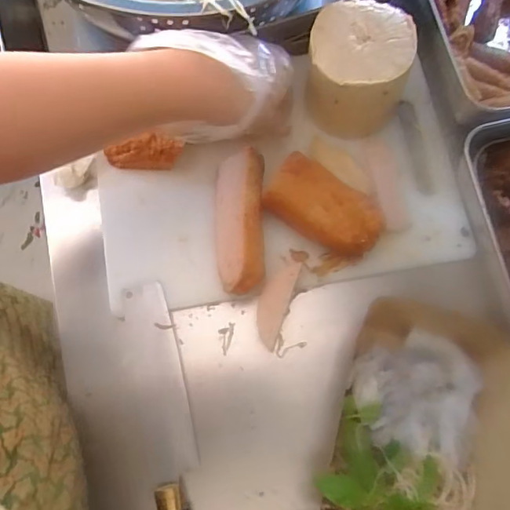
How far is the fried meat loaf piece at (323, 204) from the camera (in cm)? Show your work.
Edge pixels: (274, 175), (375, 243)
Real span: about 11.5 cm
Apparent span = sqrt((375 - 274)^2 + (243 - 175)^2) = 122 px
Focal length: about 480 px
Distance = focal length * real span / apparent span = 480 * 11.5 / 122 = 45.2 cm
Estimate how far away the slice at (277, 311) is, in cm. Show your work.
Edge pixels: (294, 261), (266, 348)
Real span: about 8.5 cm
Apparent span = sqrt((294 - 266)^2 + (348 - 261)^2) = 91 px
Distance = focal length * real span / apparent span = 480 * 8.5 / 91 = 44.8 cm
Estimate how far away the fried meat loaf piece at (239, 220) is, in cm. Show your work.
Edge pixels: (239, 151), (240, 294)
Real span: about 13.5 cm
Apparent span = sqrt((240 - 239)^2 + (294 - 151)^2) = 143 px
Distance = focal length * real span / apparent span = 480 * 13.5 / 143 = 45.3 cm
